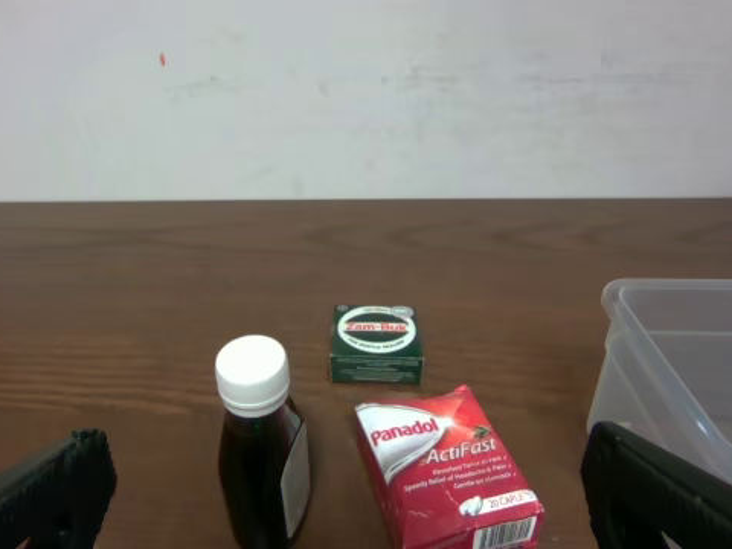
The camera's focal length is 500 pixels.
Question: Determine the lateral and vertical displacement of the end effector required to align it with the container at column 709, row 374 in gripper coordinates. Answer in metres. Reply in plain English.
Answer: In gripper coordinates, pointing the fingers straight at the container at column 709, row 374 calls for a shift of 0.212 m to the right and 0.100 m down.

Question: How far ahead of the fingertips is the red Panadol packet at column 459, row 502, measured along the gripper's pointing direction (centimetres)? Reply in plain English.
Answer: In the pointing direction, the distance still to close between the jaws and the red Panadol packet at column 459, row 502 is 8.8 cm.

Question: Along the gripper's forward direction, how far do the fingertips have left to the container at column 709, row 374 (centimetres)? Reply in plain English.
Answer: The forward distance from the fingertips along the gripper's axis to the container at column 709, row 374 is 15.5 cm.

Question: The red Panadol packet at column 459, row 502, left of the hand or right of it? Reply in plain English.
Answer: To center on the red Panadol packet at column 459, row 502, the arm must translate right.

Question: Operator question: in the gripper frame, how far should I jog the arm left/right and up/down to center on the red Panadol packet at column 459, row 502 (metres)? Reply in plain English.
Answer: Aligning the claw with the red Panadol packet at column 459, row 502 in gripper coordinates takes 0.058 m to the right and 0.122 m down.

